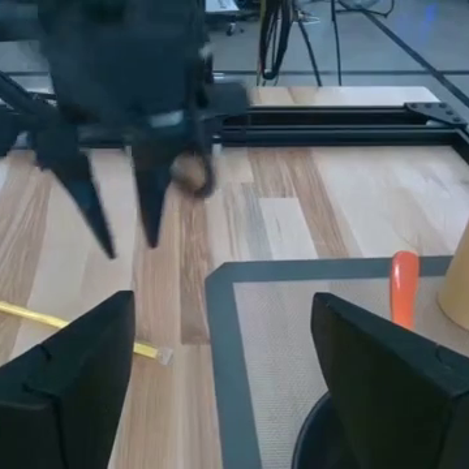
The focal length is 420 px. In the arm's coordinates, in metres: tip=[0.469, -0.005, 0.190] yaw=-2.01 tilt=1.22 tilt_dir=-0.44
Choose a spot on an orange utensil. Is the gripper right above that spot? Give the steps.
Orange utensil: pixel (405, 259)
Going straight down, the gripper lands: below the picture
Gap right in the picture ≈ 0.116 m
Gap up in the picture ≈ 0.103 m
Picture right, in the arm's axes = (cos(yaw), sin(yaw)) = (cos(-2.01), sin(-2.01)) = (-0.425, -0.905)
Picture up, in the arm's axes = (-sin(yaw), cos(yaw)) = (0.905, -0.425)
Move = gap right * picture right + gap up * picture up = 0.116 * (-0.425, -0.905) + 0.103 * (0.905, -0.425) = (0.044, -0.149) m
Goal = tip + move = (0.469, -0.005) + (0.044, -0.149) = (0.513, -0.154) m
Length of the move = sqrt(0.044^2 + (-0.149)^2) = 0.155 m
Lined up (within 0.02 m)? 0.155 >= 0.02, so no
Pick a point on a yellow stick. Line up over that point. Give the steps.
Yellow stick: pixel (147, 351)
Going straight down, the gripper lands: below the picture
Gap right in the picture ≈ -0.037 m
Gap up in the picture ≈ 0.117 m
Picture right, in the arm's axes = (cos(yaw), sin(yaw)) = (cos(-2.01), sin(-2.01)) = (-0.425, -0.905)
Picture up, in the arm's axes = (-sin(yaw), cos(yaw)) = (0.905, -0.425)
Move = gap right * picture right + gap up * picture up = -0.037 * (-0.425, -0.905) + 0.117 * (0.905, -0.425) = (0.122, -0.016) m
Goal = tip + move = (0.469, -0.005) + (0.122, -0.016) = (0.591, -0.021) m
Length of the move = sqrt(0.122^2 + (-0.016)^2) = 0.123 m
Lined up already (within 0.02 m)? 0.123 >= 0.02, so no
